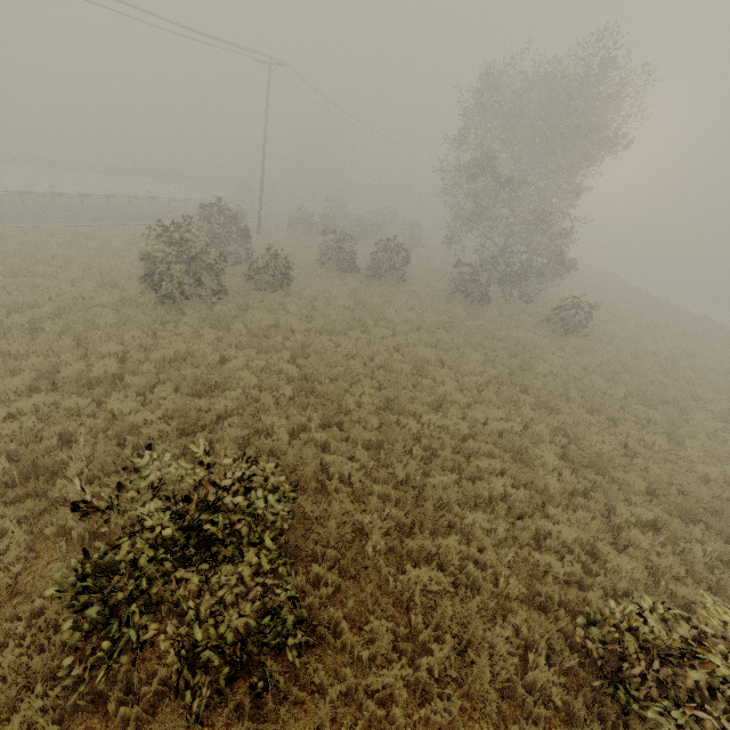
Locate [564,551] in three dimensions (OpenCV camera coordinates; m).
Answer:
(3.88, 3.64, 7.12)

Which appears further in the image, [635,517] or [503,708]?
[635,517]

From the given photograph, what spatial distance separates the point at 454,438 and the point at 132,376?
9.05m

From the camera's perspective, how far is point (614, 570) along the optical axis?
23.0 feet

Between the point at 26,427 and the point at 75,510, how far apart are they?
5.87 m

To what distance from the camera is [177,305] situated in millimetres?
13953

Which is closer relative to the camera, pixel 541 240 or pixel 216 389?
pixel 216 389

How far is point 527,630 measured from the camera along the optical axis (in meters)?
5.77

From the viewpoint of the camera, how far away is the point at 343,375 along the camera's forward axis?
1168 cm

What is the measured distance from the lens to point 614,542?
7867 mm

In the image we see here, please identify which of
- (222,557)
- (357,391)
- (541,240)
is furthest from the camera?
(541,240)

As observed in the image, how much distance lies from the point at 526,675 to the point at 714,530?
256 inches

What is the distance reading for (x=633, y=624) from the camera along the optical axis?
4.58 m

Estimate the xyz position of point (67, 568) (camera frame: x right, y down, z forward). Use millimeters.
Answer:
(-4452, 3051, 5469)

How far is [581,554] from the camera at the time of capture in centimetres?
724

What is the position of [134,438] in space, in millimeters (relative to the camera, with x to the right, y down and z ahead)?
(-4939, 1573, 7805)

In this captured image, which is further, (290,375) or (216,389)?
(290,375)

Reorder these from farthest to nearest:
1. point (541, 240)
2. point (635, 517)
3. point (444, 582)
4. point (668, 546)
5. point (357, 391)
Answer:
point (541, 240), point (357, 391), point (635, 517), point (668, 546), point (444, 582)

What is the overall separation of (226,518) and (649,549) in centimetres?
870

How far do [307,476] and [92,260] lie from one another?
51.5 ft

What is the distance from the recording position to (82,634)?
16.0ft

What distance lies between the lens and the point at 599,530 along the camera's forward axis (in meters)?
7.77
